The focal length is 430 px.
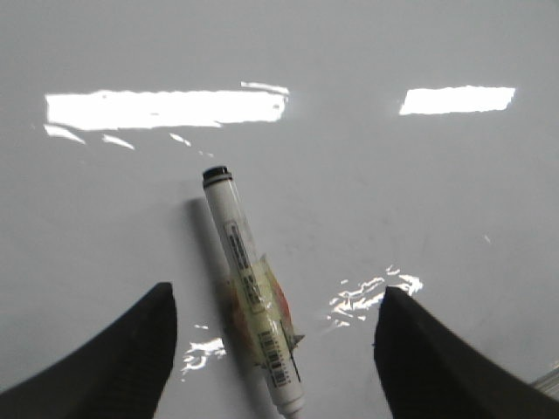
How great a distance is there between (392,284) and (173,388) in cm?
13.6

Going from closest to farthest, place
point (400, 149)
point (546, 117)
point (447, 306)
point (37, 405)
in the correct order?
point (37, 405)
point (447, 306)
point (400, 149)
point (546, 117)

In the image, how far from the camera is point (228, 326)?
0.666 ft

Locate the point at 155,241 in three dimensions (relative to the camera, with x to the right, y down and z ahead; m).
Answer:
(-0.058, 0.023, 0.199)

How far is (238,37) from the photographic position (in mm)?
255

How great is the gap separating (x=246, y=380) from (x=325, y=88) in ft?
0.579

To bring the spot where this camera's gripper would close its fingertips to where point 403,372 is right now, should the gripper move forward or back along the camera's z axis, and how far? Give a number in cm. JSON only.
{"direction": "back", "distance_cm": 2.1}

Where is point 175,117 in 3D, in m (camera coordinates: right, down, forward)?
(-0.053, -0.038, 0.222)

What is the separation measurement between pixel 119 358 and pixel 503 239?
0.307m

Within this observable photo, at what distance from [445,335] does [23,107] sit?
0.621ft

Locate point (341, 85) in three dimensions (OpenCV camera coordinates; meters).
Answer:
(0.040, -0.070, 0.284)

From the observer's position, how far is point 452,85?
342 millimetres

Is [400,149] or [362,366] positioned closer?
[362,366]

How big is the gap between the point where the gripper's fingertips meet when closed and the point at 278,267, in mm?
108

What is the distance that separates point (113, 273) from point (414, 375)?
13.9cm

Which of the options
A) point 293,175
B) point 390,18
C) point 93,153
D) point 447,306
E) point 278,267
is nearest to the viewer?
point 93,153

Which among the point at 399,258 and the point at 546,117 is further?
the point at 546,117

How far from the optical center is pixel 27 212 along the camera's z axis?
179 mm

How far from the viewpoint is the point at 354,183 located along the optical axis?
26.5 centimetres

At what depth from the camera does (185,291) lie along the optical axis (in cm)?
19.9

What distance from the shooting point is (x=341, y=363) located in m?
0.226

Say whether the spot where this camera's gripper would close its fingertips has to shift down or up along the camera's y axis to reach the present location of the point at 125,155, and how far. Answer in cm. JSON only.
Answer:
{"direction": "up", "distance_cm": 5.0}

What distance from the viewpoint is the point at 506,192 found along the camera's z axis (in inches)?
13.14

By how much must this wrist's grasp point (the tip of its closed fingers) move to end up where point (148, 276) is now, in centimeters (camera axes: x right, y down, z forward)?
(-5.9, 0.5, 7.7)

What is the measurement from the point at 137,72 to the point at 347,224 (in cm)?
14.1

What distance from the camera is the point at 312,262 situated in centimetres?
23.5

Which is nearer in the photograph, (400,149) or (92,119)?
(92,119)
